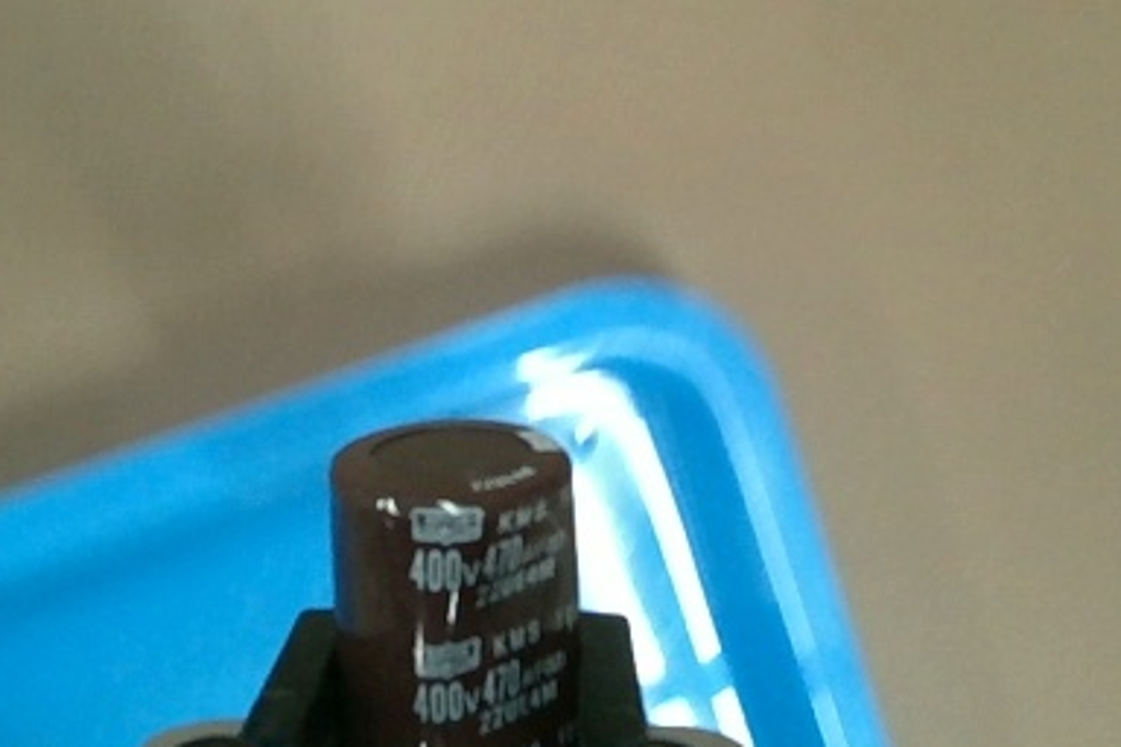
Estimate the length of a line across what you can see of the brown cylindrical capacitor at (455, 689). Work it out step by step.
True span ≈ 2.8 cm
Endpoints: (342, 694), (573, 685)
Apparent span = √((573 - 342)² + (694 - 685)²) = 231 px
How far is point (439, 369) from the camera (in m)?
0.229
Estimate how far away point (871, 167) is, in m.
0.276
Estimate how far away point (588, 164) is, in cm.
26.5
